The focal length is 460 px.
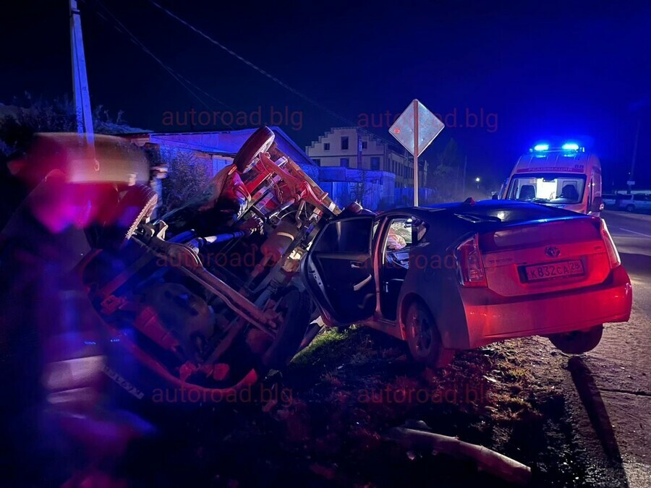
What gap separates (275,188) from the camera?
609 cm

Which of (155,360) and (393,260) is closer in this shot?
(155,360)

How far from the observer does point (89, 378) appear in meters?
3.81

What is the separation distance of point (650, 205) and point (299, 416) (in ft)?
117

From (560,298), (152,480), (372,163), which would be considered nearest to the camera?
(152,480)

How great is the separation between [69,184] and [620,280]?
4844mm

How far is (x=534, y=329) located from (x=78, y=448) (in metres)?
3.41

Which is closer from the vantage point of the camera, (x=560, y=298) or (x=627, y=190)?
(x=560, y=298)

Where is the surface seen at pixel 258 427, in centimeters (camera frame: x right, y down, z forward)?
(-50, 138, 343)

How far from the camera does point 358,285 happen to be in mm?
5117

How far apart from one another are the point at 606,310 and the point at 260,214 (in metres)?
3.89

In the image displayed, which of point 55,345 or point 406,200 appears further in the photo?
point 406,200

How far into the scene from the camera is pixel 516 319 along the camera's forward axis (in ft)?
11.4

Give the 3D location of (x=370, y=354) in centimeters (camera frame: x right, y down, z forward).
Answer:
(48, 117, 482)

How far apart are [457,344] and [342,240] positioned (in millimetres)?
2218

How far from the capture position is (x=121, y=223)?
3971mm

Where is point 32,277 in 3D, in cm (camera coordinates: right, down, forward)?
(-255, 30, 397)

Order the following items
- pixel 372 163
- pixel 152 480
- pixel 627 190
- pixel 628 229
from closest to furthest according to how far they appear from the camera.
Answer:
pixel 152 480
pixel 628 229
pixel 627 190
pixel 372 163

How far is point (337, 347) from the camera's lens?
5191mm

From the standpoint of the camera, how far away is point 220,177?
5.52m

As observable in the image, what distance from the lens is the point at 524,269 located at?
11.6ft

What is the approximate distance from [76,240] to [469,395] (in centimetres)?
379

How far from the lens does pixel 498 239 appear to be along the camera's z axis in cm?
357
